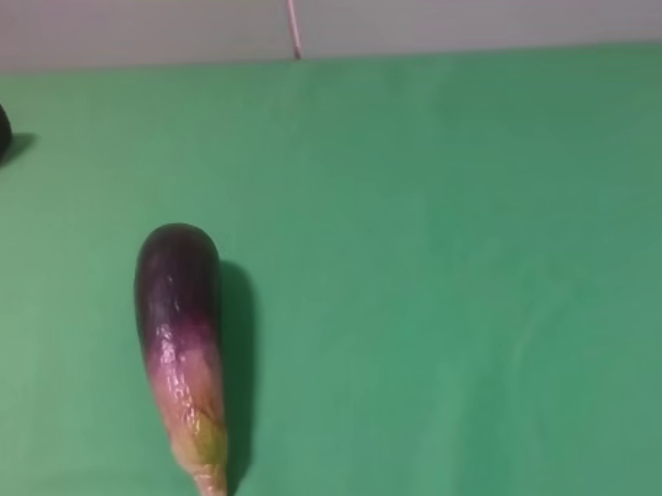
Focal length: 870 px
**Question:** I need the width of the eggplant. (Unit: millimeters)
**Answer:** 35 millimetres, roughly.

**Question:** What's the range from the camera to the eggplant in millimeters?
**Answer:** The camera is 445 millimetres from the eggplant.

